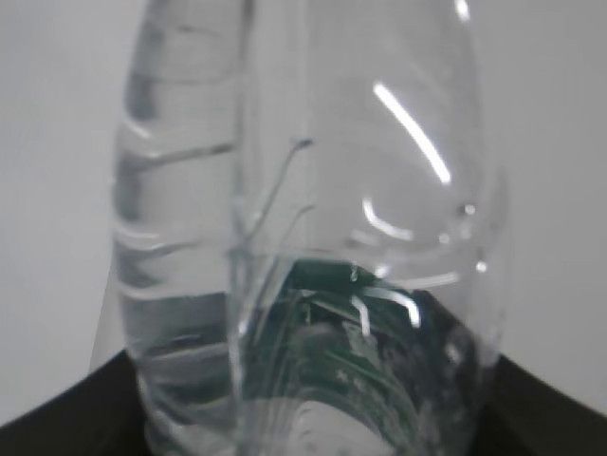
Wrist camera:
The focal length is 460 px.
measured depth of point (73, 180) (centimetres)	40
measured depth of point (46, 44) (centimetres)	35
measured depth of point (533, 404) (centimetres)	7
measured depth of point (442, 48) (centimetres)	34
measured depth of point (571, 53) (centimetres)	33
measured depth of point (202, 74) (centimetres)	35
